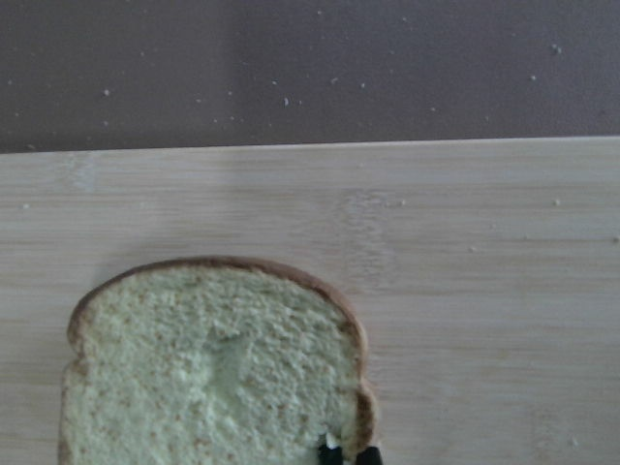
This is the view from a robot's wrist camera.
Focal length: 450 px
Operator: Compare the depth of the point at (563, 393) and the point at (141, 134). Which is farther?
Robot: The point at (141, 134) is deeper.
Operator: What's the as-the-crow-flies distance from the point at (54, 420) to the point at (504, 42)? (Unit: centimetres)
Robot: My estimate is 23.3 cm.
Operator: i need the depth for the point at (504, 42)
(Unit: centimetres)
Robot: It's 17.5 cm away.
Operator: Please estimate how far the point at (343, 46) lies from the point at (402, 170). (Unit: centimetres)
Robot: Just about 5.9 cm.
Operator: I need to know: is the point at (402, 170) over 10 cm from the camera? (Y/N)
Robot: Y
